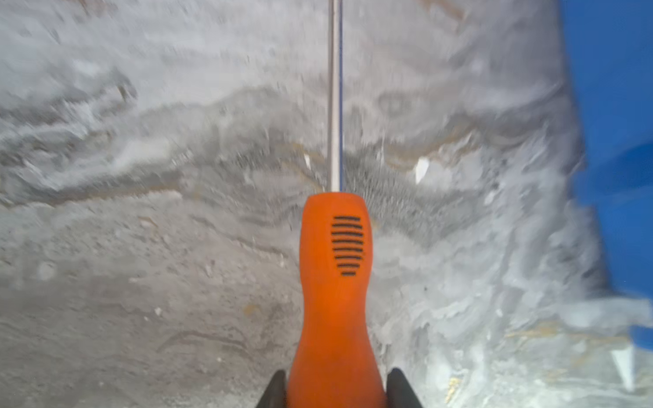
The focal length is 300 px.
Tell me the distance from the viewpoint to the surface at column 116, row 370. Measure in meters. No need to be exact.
0.15 m, roughly.
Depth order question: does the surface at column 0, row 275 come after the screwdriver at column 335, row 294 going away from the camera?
Yes
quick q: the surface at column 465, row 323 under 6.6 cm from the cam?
No
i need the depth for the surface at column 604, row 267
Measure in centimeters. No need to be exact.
Looks like 13 cm.
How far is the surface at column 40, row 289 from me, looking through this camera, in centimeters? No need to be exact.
Depth: 16 cm.
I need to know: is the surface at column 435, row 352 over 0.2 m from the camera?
No
